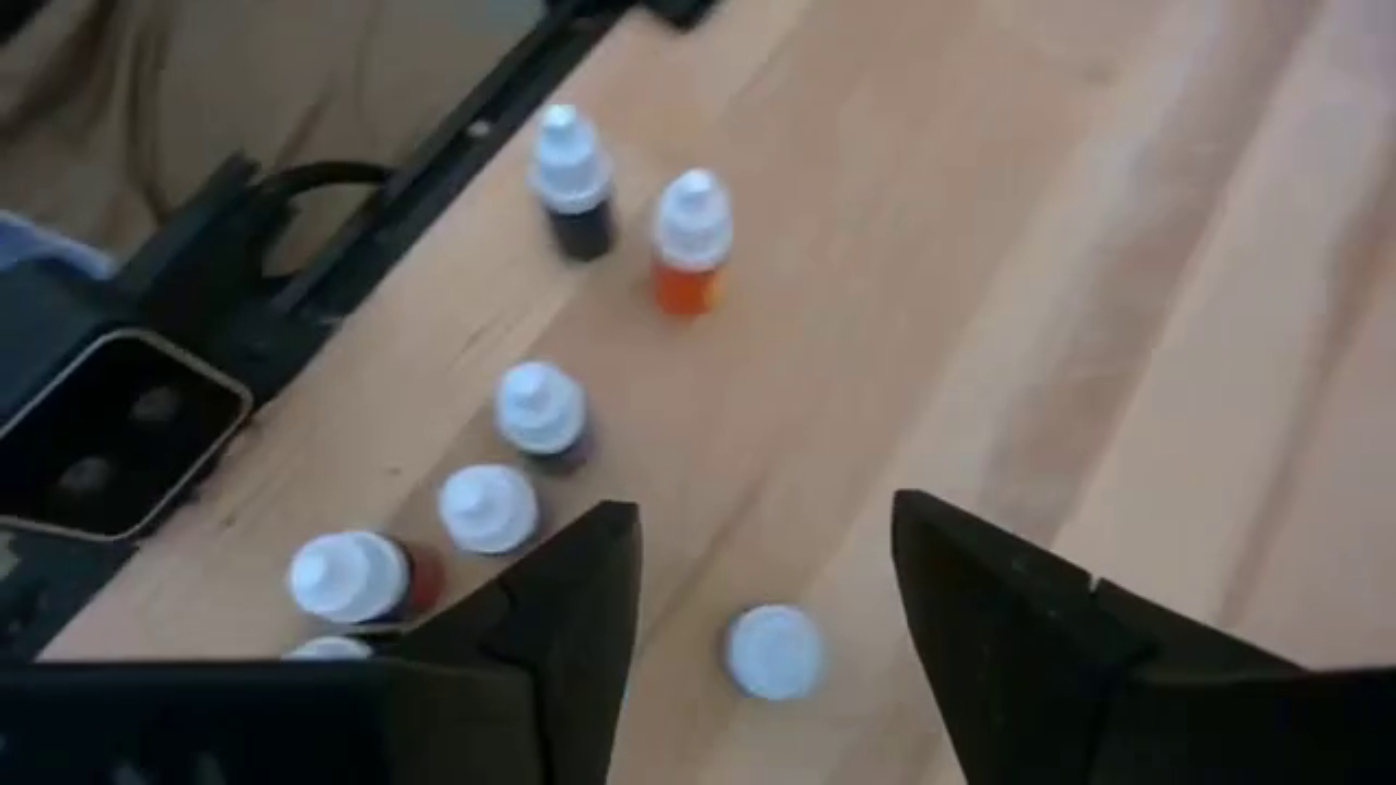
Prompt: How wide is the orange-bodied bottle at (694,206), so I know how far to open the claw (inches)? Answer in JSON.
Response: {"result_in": 0.7}

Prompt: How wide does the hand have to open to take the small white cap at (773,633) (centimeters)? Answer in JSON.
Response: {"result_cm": 1.8}

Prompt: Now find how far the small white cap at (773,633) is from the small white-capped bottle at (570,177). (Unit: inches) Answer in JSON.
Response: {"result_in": 4.2}

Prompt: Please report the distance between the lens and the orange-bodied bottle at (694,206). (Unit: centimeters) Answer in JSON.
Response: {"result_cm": 15.8}

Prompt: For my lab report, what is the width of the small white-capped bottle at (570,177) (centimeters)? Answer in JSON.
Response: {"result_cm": 1.8}

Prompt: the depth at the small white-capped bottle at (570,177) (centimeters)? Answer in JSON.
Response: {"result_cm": 16.2}

